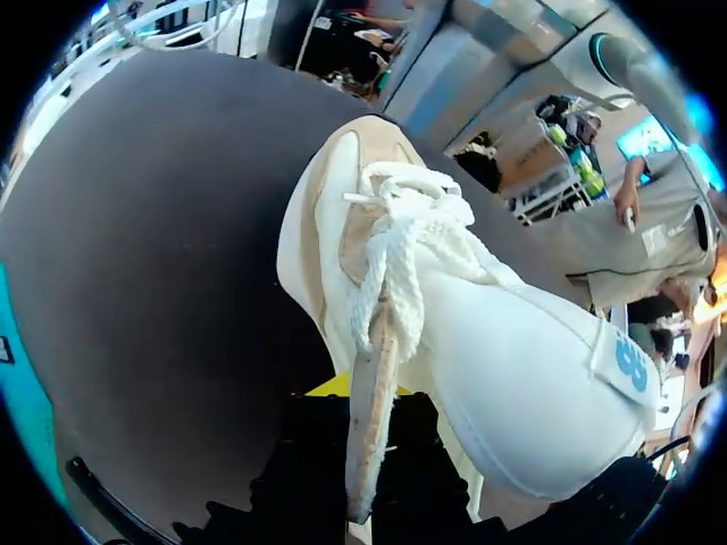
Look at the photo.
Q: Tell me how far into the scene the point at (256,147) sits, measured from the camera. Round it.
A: About 24 cm from the camera.
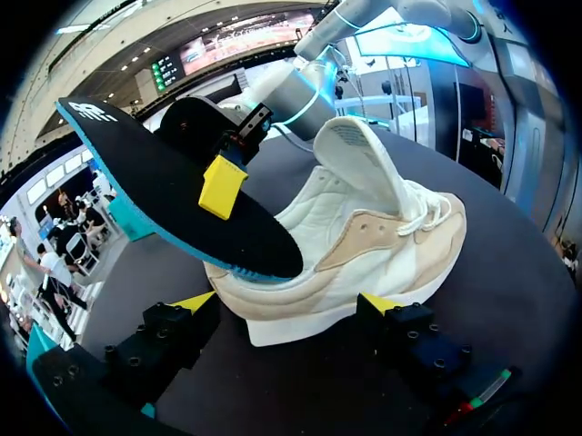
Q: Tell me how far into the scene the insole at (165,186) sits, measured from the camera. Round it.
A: About 9 cm from the camera.
